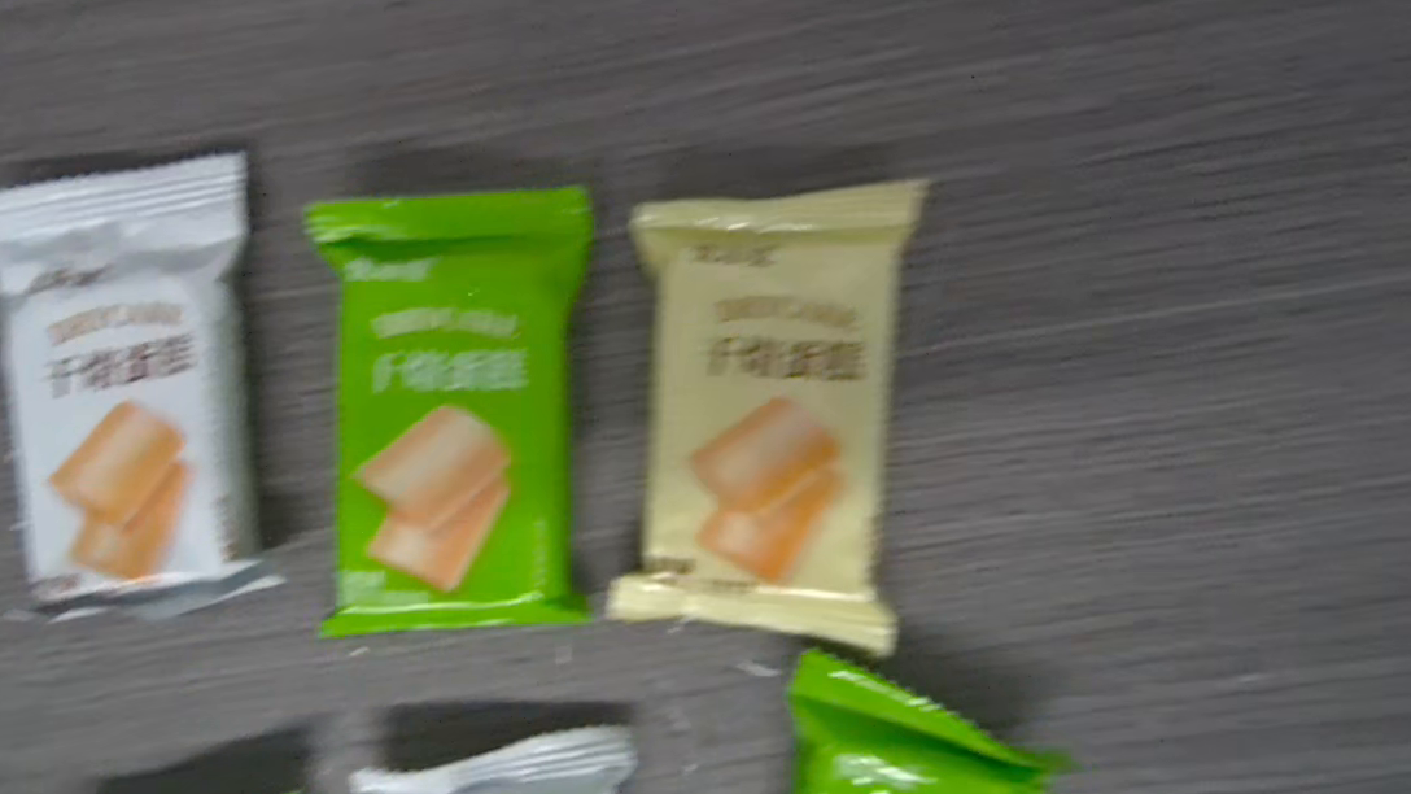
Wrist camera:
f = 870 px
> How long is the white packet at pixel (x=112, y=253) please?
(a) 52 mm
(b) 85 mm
b
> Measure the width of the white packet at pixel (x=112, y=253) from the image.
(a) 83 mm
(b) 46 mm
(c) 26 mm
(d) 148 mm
b
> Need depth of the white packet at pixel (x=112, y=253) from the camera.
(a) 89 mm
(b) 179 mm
b
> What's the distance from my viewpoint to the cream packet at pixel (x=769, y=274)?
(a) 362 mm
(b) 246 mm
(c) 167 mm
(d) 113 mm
c
